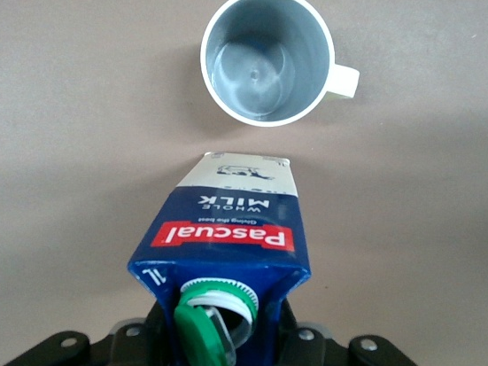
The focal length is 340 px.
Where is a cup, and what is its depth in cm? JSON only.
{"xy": [267, 66], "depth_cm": 29.6}
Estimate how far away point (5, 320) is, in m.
0.333
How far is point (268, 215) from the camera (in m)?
0.152
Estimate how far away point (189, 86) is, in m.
0.298
